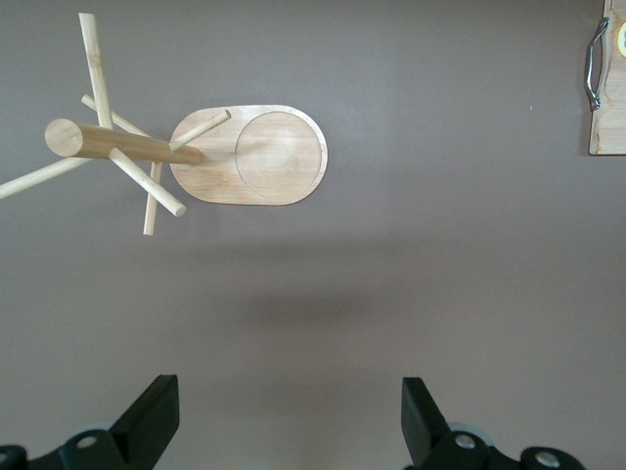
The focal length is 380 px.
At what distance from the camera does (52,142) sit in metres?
0.246

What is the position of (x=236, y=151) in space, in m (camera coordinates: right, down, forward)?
(-0.111, -0.122, 0.526)

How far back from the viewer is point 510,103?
52.3 cm

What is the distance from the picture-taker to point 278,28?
1.651ft

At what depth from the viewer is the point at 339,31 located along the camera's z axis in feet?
1.657

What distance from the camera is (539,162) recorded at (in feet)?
1.767

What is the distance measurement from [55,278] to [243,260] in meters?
0.282

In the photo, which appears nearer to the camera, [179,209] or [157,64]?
[179,209]

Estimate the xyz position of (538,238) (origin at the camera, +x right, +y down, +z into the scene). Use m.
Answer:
(0.330, -0.001, 0.559)

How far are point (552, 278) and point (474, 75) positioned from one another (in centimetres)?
32.1

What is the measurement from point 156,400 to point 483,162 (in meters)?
0.529

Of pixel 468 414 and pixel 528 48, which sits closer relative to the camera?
pixel 528 48

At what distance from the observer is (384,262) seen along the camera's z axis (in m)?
0.562

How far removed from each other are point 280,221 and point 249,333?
0.178 meters

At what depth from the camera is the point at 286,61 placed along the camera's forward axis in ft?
1.675

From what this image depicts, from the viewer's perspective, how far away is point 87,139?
0.254 metres

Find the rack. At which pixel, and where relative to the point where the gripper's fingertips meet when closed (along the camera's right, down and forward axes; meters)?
(249, 158), offset (-0.082, -0.175, 0.363)

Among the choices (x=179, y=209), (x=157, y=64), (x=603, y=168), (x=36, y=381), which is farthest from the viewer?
(x=36, y=381)
